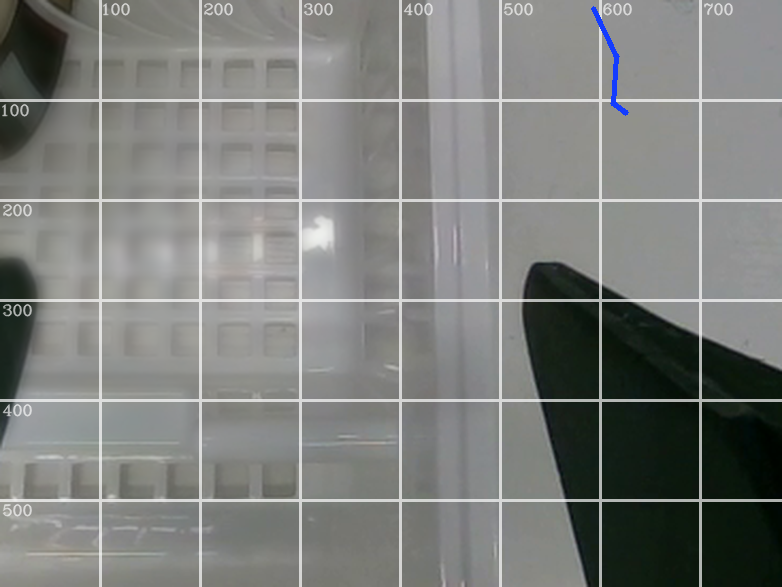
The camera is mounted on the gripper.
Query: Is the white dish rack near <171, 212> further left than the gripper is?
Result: Yes.
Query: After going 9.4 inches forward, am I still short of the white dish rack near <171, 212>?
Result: No.
